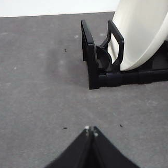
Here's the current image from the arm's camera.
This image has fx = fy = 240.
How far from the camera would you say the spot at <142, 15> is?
~16.6 in
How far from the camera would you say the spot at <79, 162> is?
~3.6 in
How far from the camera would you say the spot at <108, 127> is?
~12.1 in
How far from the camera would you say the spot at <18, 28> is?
~25.7 in
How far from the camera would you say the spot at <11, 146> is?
~11.3 in
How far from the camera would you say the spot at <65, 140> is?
~11.4 in
